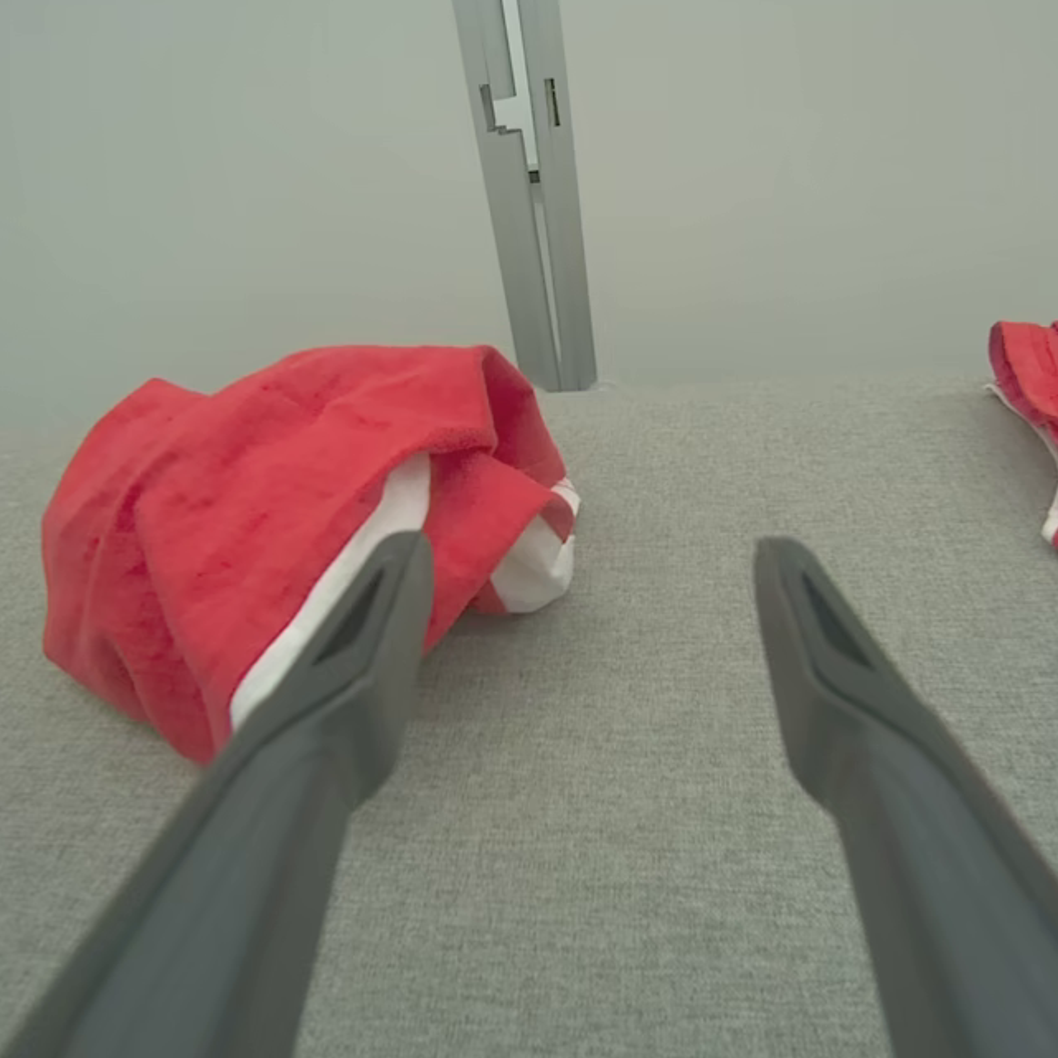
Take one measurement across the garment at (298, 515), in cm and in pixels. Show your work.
Real size ~ 17.8 cm
Edge pixels: (45, 632), (537, 406)
Size in pixels = sqrt((537 - 45)**2 + (632 - 406)**2) = 541 px
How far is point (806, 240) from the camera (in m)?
0.69
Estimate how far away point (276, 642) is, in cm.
19.1
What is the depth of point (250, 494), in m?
0.22
